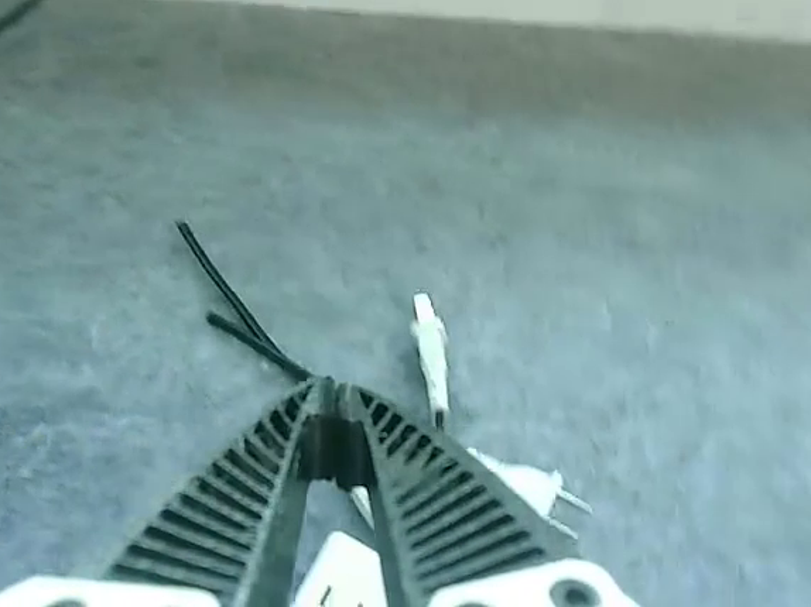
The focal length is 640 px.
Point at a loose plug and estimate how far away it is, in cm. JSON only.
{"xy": [427, 342], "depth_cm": 27.1}
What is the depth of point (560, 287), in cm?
31.7
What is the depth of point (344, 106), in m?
0.374
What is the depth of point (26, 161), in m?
0.319
